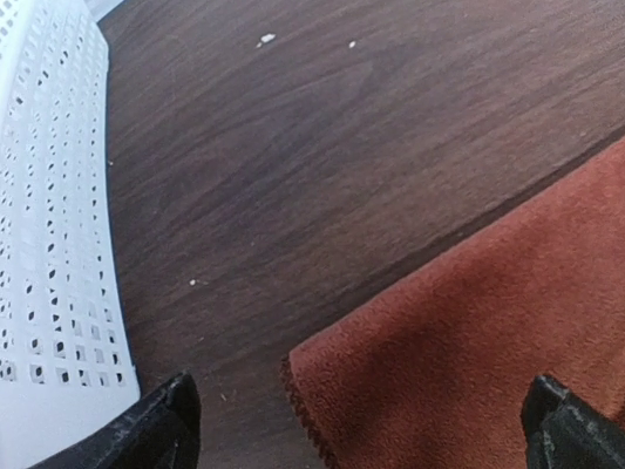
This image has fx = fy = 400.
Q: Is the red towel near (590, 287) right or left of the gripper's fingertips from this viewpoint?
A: right
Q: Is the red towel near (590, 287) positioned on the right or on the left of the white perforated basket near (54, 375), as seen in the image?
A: right
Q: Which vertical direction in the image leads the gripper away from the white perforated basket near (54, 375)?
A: up
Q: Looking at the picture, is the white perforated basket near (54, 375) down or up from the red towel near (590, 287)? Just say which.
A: down
